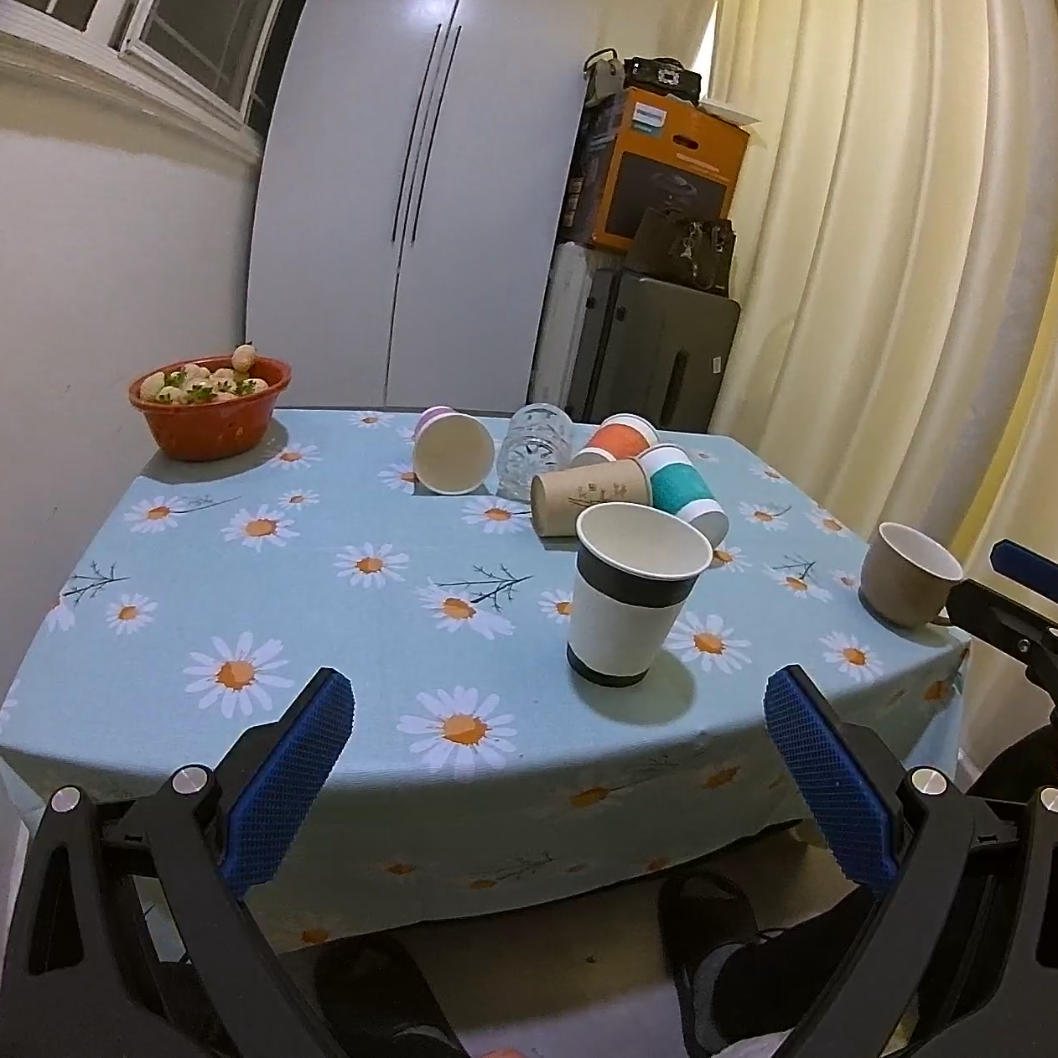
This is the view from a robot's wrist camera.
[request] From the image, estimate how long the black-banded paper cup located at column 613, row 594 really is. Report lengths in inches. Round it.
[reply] 4 inches
